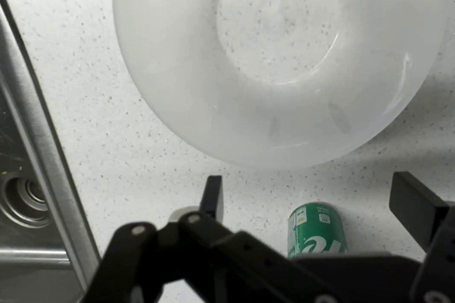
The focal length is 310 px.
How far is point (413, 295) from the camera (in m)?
0.07
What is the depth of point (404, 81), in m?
0.22
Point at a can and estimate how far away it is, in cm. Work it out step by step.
Location: (315, 223)
Edges: (288, 231), (342, 226)
Size in pixels = √((342 - 288)² + (231 - 226)²) = 54 px
Real size ≈ 5.2 cm
Depth = focal length · real size / size in pixels = 310 · 5.2 / 54 = 29.9 cm
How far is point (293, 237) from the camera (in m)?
0.29
